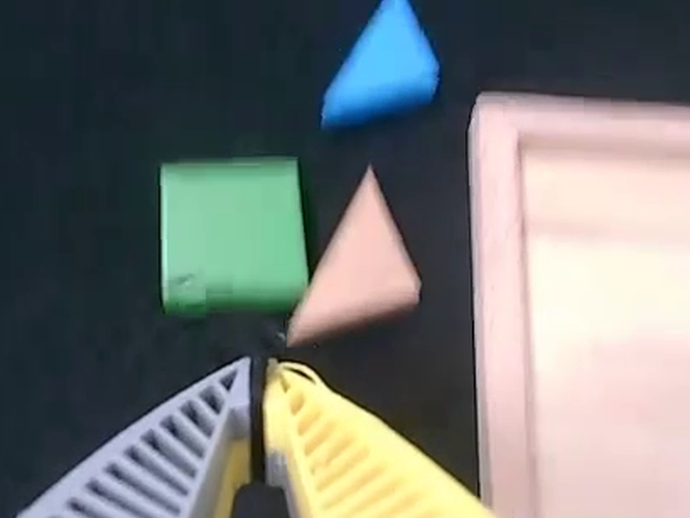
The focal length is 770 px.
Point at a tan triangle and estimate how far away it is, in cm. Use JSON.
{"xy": [365, 279], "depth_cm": 18.3}
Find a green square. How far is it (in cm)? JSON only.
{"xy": [233, 242], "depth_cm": 18.4}
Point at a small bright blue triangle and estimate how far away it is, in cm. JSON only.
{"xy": [390, 68], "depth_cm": 20.7}
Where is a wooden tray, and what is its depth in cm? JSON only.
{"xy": [663, 248], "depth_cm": 19.3}
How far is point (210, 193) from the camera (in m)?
0.189
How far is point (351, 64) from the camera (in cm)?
20.9
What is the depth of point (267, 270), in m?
0.182
